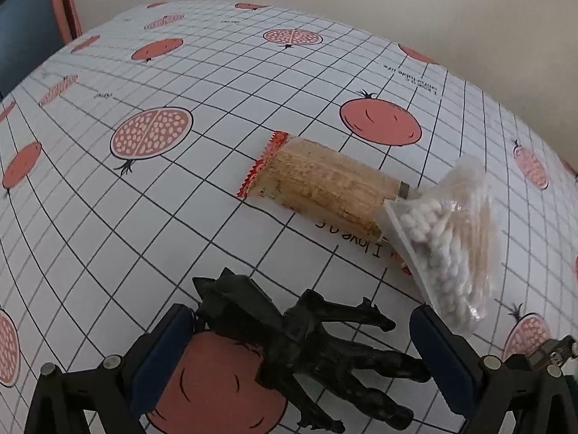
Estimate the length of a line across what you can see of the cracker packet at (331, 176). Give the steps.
True span ≈ 3.9 cm
Endpoints: (317, 221), (340, 153)
Span in pixels = sqrt((340 - 317)^2 + (221 - 153)^2) = 72 px
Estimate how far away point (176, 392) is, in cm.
9.6
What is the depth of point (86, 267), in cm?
11.6
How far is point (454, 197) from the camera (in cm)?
10.3
